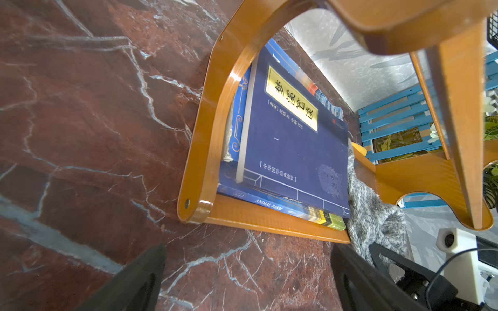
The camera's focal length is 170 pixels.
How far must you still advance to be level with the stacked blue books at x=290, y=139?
101 mm

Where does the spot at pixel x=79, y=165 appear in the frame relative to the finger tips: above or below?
Above

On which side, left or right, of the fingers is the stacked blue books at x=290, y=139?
Right

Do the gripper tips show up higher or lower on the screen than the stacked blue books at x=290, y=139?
Lower

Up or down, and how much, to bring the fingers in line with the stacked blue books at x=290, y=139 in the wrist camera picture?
21 mm up

